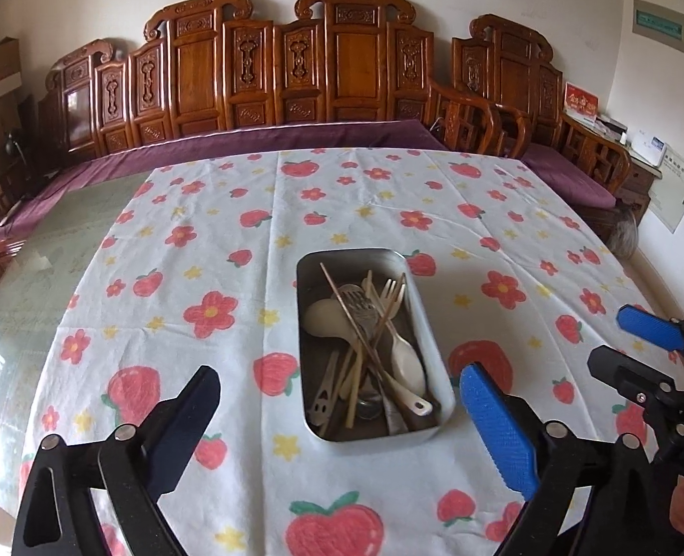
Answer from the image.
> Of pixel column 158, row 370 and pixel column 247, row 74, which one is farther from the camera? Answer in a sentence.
My answer is pixel column 247, row 74.
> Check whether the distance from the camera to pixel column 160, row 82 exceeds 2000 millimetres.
No
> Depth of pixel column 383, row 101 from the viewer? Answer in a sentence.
Its depth is about 1181 millimetres.
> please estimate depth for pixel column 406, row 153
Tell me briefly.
700 millimetres or so.
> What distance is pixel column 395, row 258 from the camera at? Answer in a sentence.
It's 348 millimetres away.
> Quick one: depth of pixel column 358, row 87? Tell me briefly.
Roughly 1142 millimetres from the viewpoint.
